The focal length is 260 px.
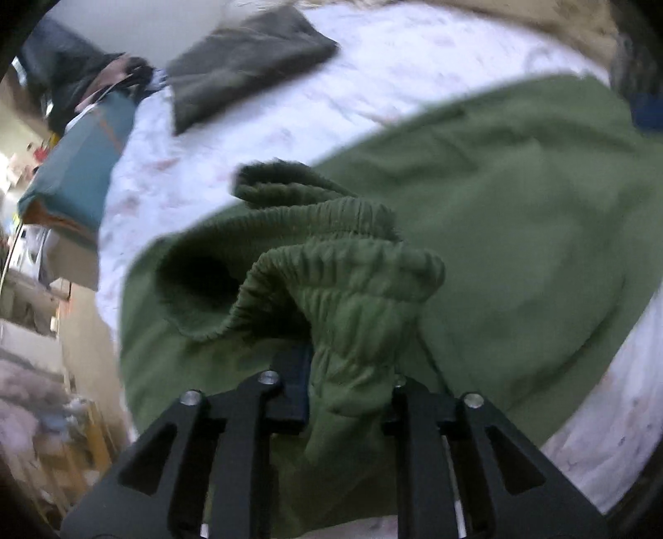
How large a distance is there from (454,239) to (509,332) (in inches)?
2.68

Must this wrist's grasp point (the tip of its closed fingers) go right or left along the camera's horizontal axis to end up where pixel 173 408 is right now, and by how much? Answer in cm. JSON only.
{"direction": "left", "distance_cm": 4.5}

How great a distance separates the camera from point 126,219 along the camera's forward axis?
32.2 cm

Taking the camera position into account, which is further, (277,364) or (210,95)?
(210,95)

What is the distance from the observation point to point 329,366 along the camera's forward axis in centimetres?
7.1

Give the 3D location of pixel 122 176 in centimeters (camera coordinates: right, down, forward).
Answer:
(-43.5, -18.5, 36.9)

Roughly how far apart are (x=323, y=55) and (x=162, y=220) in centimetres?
35.0

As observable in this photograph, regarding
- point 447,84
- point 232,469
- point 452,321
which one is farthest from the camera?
point 447,84

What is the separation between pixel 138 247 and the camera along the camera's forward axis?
0.958 ft

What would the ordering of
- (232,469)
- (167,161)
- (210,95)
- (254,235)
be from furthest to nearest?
1. (167,161)
2. (210,95)
3. (254,235)
4. (232,469)

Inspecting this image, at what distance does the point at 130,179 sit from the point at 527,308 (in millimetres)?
587

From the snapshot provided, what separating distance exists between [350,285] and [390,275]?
11 mm

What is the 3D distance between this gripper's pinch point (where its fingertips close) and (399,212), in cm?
9.3

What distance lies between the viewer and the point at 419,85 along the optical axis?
0.24 metres

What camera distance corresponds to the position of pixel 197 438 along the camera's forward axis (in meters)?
0.05

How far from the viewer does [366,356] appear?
0.222ft

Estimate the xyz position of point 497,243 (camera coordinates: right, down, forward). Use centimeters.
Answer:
(10.6, -1.5, 14.0)

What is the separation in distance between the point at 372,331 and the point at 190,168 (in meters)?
0.37

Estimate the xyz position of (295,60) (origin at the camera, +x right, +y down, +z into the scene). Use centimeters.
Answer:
(-5.7, -31.7, 29.7)

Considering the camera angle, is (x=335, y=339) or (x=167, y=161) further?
(x=167, y=161)

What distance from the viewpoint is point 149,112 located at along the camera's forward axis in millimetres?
593

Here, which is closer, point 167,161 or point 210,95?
point 210,95

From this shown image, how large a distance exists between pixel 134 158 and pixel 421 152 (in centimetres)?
56.9

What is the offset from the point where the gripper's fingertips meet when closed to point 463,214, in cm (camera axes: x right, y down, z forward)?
(9.0, -7.0, 2.4)

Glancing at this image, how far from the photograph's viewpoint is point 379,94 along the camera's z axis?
0.26m

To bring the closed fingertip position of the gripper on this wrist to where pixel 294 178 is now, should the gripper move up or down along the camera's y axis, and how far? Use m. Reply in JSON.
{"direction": "up", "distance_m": 0.078}

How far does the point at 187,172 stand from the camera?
1.044 feet
